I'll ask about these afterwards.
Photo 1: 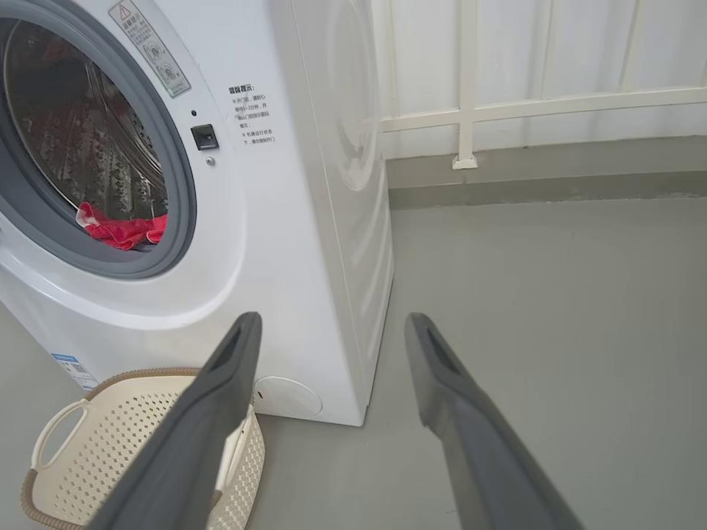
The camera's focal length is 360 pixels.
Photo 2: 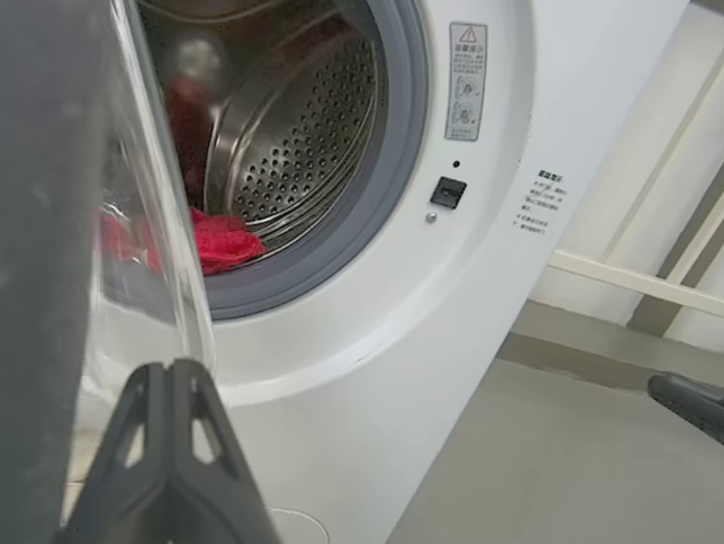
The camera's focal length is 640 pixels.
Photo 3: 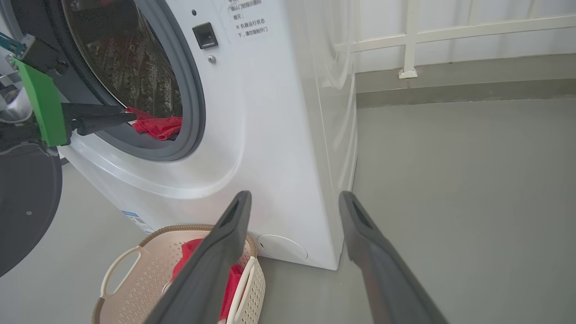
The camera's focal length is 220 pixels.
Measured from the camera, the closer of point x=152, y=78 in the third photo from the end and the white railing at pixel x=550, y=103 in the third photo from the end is point x=152, y=78 in the third photo from the end.
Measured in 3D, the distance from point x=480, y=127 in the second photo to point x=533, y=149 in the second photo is 1.5 inches.
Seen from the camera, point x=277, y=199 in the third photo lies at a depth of 12.5 inches.
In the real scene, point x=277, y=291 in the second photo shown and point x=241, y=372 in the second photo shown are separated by 3.1 inches, point to point.
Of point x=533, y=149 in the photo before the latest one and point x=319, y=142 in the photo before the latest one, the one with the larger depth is point x=319, y=142 in the photo before the latest one.
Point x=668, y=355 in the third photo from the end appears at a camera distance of 21.3 inches.
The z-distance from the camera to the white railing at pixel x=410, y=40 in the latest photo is 30.5 inches.
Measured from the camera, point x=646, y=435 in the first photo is 18.0 inches away.
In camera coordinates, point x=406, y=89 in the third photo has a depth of 31.4 inches.
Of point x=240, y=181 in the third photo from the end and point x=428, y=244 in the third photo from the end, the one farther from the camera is point x=428, y=244 in the third photo from the end.
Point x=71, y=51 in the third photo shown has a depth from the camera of 13.6 inches.
